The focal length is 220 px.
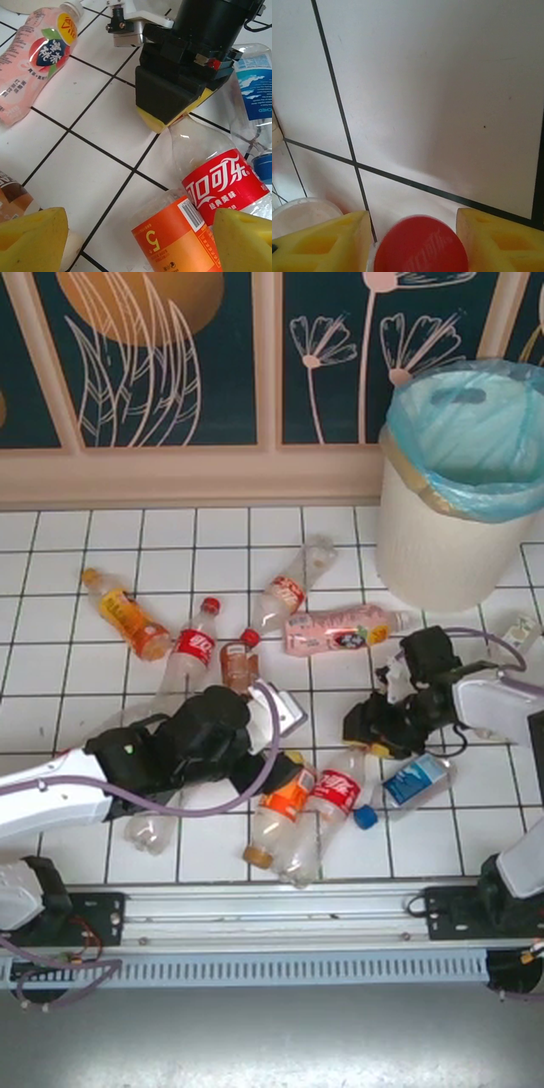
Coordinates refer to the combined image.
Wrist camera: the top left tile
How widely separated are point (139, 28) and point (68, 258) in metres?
0.229

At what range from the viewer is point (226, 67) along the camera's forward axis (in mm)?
201

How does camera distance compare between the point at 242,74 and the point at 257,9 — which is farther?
the point at 242,74

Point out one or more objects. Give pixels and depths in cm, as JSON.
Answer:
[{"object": "red-label bottle", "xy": [222, 187], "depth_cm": 18.0}, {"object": "orange-label bottle", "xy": [177, 238], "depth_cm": 16.5}]

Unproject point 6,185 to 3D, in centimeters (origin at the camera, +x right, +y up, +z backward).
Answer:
(-12.5, -4.7, -21.5)

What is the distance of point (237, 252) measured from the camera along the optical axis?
72 millimetres

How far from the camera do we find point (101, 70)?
1.065 feet

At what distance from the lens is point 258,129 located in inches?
8.47

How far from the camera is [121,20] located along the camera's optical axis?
222 millimetres

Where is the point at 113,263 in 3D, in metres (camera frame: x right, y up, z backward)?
(-0.022, -0.125, -0.217)

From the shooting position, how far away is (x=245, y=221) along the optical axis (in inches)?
3.05

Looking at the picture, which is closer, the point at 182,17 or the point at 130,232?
the point at 182,17

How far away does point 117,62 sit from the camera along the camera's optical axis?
0.329m

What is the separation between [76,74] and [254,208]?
27.5 cm

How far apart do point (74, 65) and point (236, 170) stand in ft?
0.870

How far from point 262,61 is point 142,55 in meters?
0.139

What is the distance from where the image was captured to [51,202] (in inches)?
9.75

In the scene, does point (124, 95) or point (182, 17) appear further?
point (124, 95)
